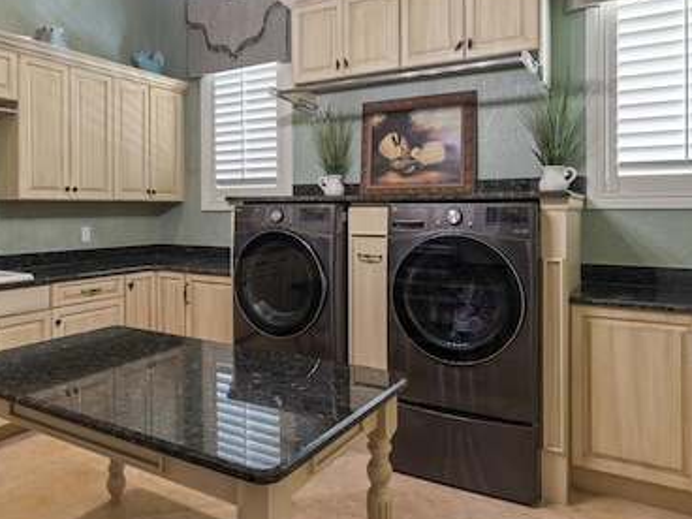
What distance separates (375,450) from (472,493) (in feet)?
3.90

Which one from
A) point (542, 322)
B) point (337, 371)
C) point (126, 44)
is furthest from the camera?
point (126, 44)

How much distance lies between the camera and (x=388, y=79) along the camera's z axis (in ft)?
11.1

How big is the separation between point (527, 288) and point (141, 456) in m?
1.80

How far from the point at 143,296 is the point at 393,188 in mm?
1779

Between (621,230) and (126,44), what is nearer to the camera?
(621,230)

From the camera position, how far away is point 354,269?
3028 millimetres

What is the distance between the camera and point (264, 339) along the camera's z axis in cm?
327

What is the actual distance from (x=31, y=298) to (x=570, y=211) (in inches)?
110

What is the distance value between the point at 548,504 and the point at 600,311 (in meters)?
0.87

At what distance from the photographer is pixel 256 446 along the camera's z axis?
126 centimetres

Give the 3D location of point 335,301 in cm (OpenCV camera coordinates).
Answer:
(-6, 22, 307)

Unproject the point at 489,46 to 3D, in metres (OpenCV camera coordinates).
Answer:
(0.71, -1.08, 2.94)

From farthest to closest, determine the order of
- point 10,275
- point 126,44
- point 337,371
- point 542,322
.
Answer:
1. point 126,44
2. point 10,275
3. point 542,322
4. point 337,371

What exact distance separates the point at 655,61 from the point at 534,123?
0.61 meters

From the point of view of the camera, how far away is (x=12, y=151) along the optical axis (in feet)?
10.8

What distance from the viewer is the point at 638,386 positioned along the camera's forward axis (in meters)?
2.65

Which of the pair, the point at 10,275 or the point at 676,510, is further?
the point at 10,275

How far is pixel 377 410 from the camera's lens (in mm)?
1670

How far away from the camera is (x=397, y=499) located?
2684mm

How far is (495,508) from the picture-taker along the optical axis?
8.63 ft

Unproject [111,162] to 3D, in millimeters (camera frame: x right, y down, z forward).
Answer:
(-1611, -666, 3808)
